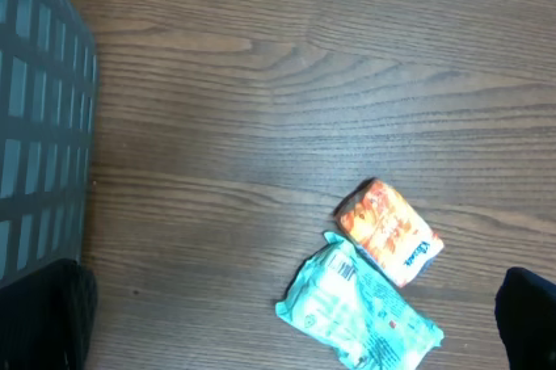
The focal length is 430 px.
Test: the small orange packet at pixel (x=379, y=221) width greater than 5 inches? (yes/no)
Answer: no
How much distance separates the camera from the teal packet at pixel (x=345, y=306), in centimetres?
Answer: 33.6 centimetres
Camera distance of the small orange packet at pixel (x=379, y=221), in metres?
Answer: 0.338 metres
